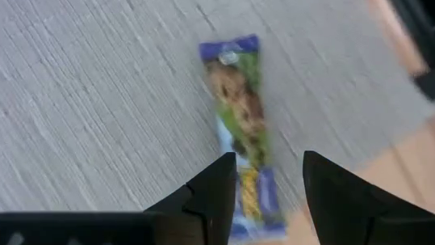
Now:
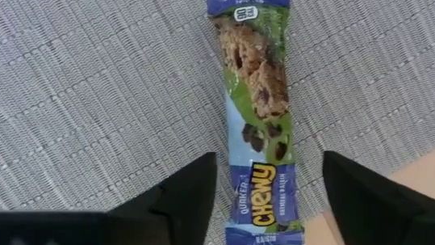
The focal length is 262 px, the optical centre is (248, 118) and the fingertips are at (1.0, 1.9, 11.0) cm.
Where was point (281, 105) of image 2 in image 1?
[260, 123]
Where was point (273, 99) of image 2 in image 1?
[253, 119]
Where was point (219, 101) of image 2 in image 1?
[213, 123]
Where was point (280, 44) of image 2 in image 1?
[256, 79]
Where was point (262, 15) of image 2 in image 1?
[240, 59]
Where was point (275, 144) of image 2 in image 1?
[258, 153]
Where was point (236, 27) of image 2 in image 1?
[222, 68]
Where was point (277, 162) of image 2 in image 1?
[260, 167]
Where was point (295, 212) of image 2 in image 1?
[278, 207]
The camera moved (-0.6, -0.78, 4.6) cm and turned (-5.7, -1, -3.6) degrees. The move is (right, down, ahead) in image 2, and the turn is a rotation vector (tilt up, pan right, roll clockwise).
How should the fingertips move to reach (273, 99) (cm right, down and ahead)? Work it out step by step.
Match in image 1: (253, 119)
Lens distortion: small
With the camera's turn undone = (253, 119) rotated by (5.7, 1, 3.6) degrees = (258, 93)
Parallax in x = 258 − 273 = -15 px
Pixels from centre = 258 − 248 = 10 px
Depth = (focal length × move right − pixels from centre × move ahead) / parallax = (262 × (-0.6) − 10 × 4.6) / (-15) = (-157.2 − 46) / (-15) = -203.2 / (-15) = 13.5 cm
Right of the camera = (x − centre x) × depth / focal length = (273 − 248) × 13.5 / 262 = 1.3 cm
Down from the camera = (y − centre y) × depth / focal length = (99 − 118) × 13.5 / 262 = -1.0 cm
From the fingertips = (right, down, depth) − fingertips = (1.3, -1.0, 13.5) − (1.0, 1.9, 11.0) = (0.3, -2.9, 2.5) cm
Would the fingertips close on that exact spot? no
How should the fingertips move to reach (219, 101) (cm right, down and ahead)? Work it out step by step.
Match in image 1: (213, 123)
Lens distortion: small
With the camera's turn undone = (213, 123) rotated by (5.7, 1, 3.6) degrees = (218, 95)
Parallax in y = 95 − 101 = -6 px, too small to triangulate
Depth ≈ 15.0 cm
Right of the camera = (x − centre x) × depth / focal length = (219 − 248) × 15.0 / 262 = -1.7 cm
Down from the camera = (y − centre y) × depth / focal length = (101 − 118) × 15.0 / 262 = -1.0 cm
From the fingertips = (right, down, depth) − fingertips = (-1.7, -1.0, 15.0) − (1.0, 1.9, 11.0) = (-2.7, -2.9, 4.0) cm
Would the fingertips close on that exact spot? no
